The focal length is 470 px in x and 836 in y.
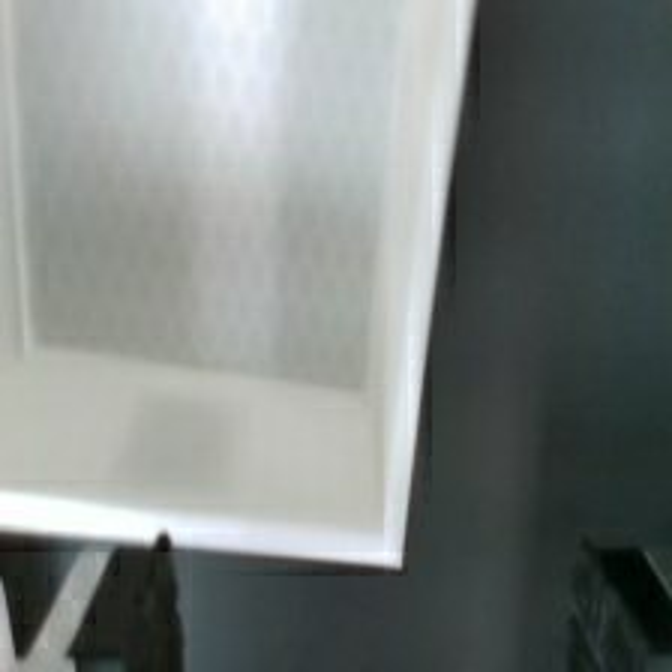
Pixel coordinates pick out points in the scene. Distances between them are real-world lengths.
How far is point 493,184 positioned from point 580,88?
27mm

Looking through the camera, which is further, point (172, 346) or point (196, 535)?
point (172, 346)

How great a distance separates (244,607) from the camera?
0.161 metres

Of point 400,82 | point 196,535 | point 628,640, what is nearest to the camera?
point 628,640

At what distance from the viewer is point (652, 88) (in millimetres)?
131

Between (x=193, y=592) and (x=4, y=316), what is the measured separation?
7.3 cm

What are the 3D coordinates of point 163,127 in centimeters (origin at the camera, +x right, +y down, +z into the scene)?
(-4.7, -3.1, 12.7)

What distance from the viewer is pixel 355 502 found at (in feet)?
0.366

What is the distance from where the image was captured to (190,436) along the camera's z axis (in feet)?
0.396

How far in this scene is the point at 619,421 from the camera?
153 mm

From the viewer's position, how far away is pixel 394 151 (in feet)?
0.428

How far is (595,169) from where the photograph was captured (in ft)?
0.445

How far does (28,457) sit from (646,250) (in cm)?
16.8

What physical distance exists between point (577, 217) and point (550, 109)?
0.020 metres

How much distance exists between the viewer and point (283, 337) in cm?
14.0

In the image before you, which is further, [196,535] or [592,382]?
[592,382]

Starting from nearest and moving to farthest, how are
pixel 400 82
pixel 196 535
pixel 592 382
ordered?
pixel 196 535, pixel 400 82, pixel 592 382

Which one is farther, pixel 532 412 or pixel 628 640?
pixel 532 412

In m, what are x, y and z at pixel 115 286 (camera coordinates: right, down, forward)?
(-0.064, -0.007, 0.135)

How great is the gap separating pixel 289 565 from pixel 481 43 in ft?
0.353

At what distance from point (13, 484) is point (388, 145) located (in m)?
0.100

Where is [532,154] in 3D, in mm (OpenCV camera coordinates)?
(54, -28, 134)

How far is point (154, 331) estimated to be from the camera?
0.138 m
